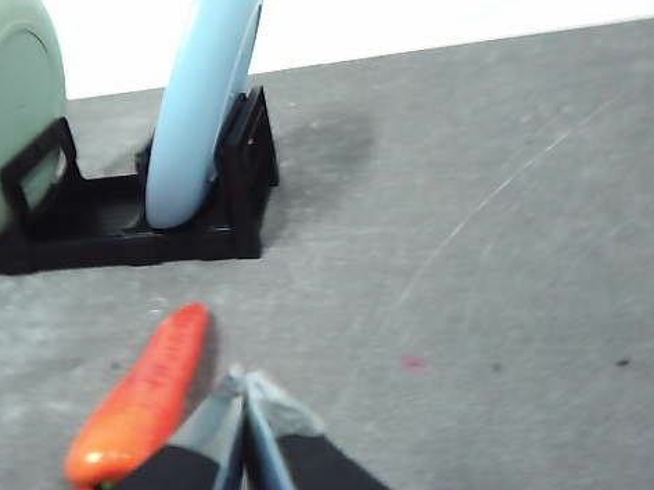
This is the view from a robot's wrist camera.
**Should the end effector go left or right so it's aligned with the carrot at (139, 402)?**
It's left for the carrot at (139, 402).

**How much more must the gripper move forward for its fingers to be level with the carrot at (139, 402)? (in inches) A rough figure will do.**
5 in from the fingertips.

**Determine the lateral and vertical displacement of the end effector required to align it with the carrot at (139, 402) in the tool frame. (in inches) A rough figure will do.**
The gripper should go 2 in left and 3 in down.

